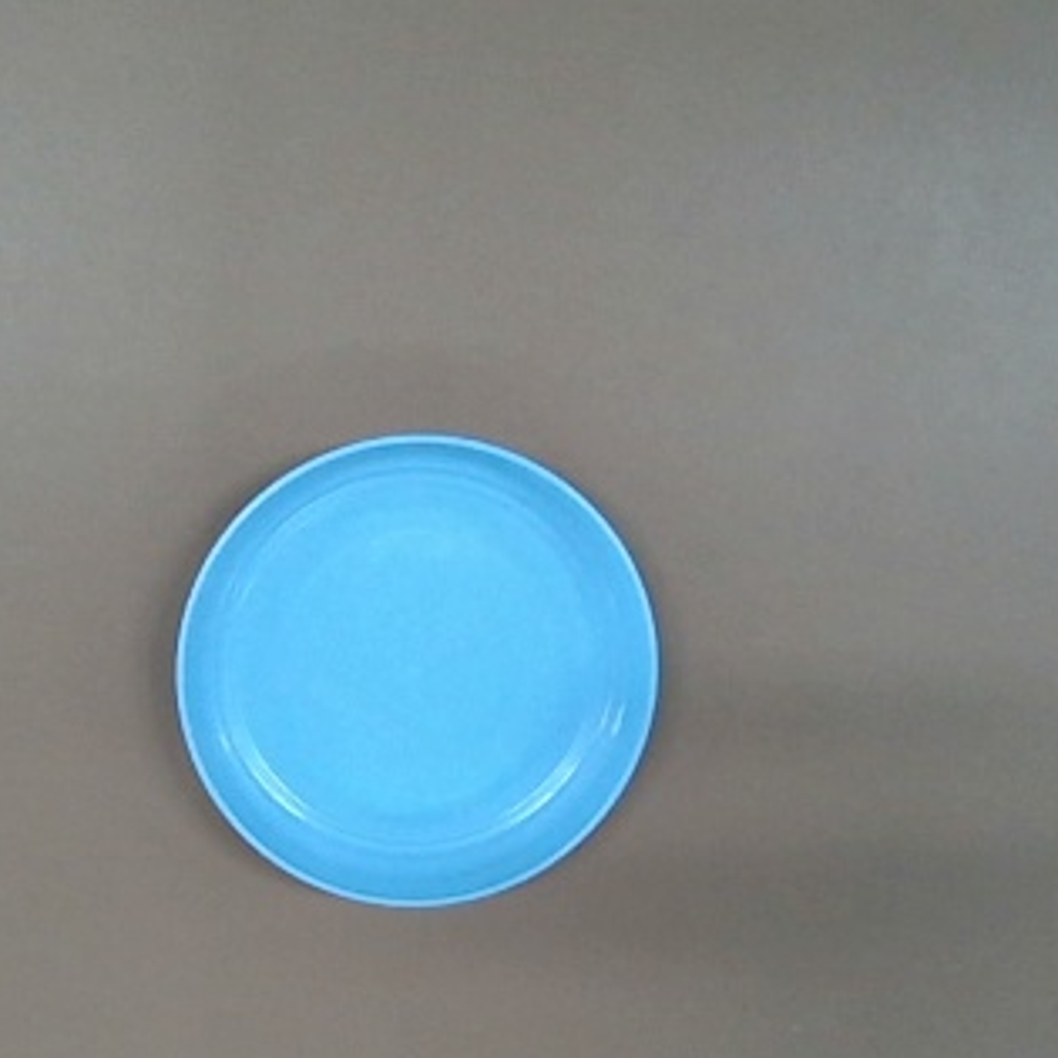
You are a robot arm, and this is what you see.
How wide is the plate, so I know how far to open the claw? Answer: 0.195m
